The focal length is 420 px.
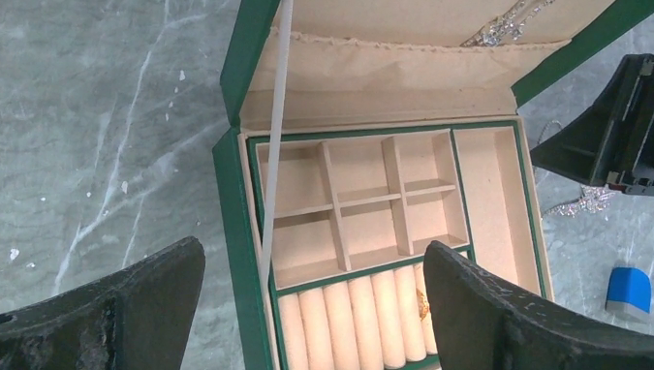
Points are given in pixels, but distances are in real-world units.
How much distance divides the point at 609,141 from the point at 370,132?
19.2cm

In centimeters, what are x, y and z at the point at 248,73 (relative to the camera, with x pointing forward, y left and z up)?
(20.1, 3.7, 5.3)

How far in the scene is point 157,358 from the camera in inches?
4.24

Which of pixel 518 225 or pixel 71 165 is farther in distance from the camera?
pixel 518 225

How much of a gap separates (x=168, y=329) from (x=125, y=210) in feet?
0.538

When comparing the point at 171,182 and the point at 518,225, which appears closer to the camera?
the point at 171,182

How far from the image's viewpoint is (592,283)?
43.2 cm

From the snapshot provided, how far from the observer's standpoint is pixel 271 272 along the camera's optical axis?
0.760ft

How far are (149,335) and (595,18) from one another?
0.303 metres

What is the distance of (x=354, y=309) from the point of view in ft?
0.830

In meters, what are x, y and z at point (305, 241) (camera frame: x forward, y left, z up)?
(0.253, 0.013, -0.034)

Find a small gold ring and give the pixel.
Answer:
(422,301)

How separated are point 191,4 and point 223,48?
0.118 feet

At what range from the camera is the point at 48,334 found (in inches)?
2.61

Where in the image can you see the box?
(233,202)

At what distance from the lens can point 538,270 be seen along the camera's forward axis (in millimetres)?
319

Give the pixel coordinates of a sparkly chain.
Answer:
[519,19]

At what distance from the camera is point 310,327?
0.785 ft

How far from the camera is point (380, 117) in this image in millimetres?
274

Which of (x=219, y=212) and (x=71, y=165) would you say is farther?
(x=219, y=212)
